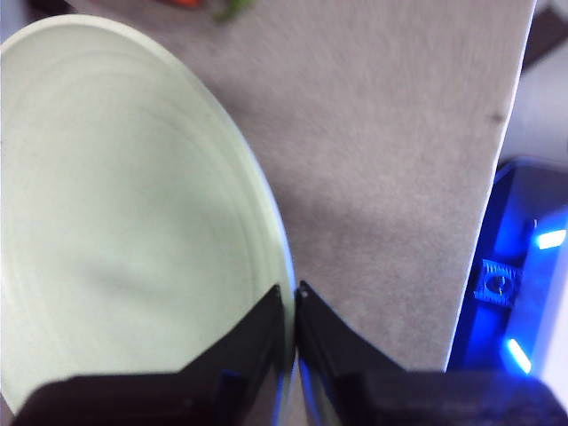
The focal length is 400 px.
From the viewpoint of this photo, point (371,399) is 5.3 centimeters away.
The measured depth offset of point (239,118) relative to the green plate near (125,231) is 12.5 centimeters.
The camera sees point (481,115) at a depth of 26.7 centimeters.
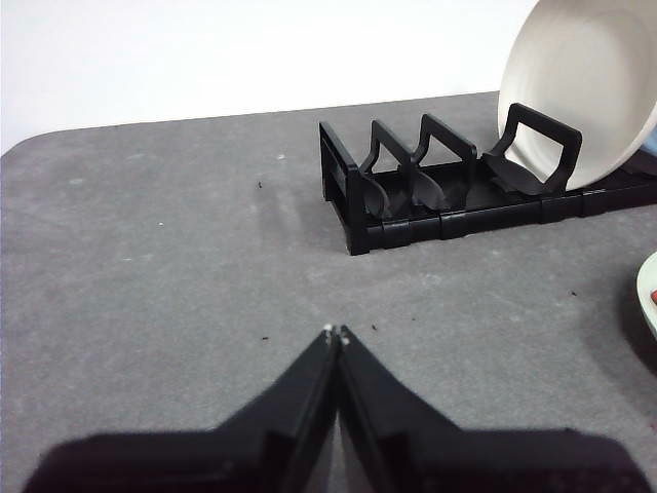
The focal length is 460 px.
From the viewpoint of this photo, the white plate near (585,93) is 42.4 centimeters away.
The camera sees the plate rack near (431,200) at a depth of 40.8 centimeters.
